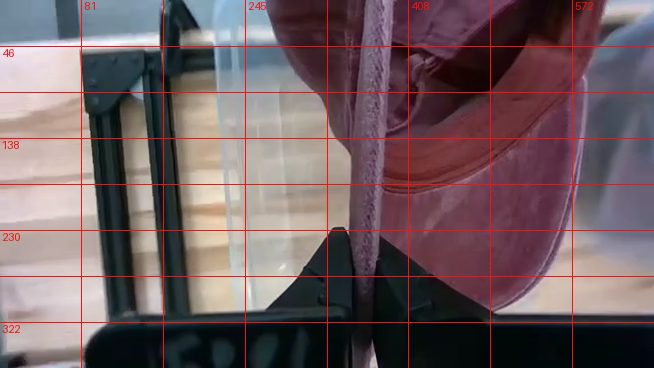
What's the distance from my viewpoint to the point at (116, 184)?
~31.9 centimetres.
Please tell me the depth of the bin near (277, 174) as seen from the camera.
~35.5 centimetres.
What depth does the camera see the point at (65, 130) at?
~31.8 centimetres.
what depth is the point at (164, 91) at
~33.0 centimetres.
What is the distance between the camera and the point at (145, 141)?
~33.3 centimetres.
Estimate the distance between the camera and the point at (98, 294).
~31.3 centimetres.
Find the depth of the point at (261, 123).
~35.4 centimetres.
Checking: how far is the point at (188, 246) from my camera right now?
~33.9 centimetres.
